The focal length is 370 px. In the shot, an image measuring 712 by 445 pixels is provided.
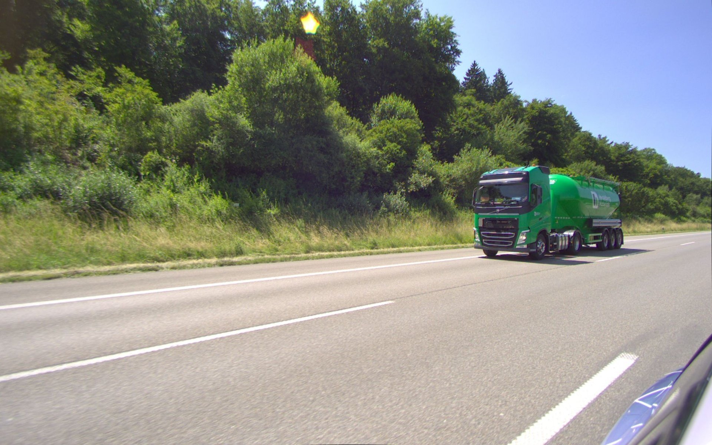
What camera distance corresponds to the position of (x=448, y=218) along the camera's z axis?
2852 centimetres

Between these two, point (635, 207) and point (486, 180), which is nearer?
point (486, 180)

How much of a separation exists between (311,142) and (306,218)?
16.8 feet

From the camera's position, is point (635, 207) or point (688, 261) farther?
point (635, 207)

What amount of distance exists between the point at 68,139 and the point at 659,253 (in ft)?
93.8

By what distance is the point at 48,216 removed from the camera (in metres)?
13.2

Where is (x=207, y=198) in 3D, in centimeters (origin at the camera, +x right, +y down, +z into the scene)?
(-704, -91, 1802)

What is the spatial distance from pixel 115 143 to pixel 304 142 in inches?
398

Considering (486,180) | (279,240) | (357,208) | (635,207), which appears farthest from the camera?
(635,207)

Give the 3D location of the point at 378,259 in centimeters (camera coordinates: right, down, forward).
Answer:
(102, 152, 1410)

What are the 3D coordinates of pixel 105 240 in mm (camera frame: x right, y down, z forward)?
(-8681, 748, 13025)

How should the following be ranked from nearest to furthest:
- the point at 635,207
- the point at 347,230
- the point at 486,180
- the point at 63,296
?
1. the point at 63,296
2. the point at 486,180
3. the point at 347,230
4. the point at 635,207

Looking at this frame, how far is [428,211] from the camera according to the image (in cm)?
2749

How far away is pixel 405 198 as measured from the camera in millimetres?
25987

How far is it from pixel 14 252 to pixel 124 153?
994 cm

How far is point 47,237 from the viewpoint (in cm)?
1214

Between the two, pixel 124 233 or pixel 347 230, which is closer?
pixel 124 233

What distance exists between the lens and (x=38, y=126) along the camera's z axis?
55.2 ft

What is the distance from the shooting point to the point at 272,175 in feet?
71.2

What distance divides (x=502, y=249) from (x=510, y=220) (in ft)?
3.83

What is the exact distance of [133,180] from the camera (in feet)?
52.7

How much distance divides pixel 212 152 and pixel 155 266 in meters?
11.7

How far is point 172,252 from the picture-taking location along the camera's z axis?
13.4 m
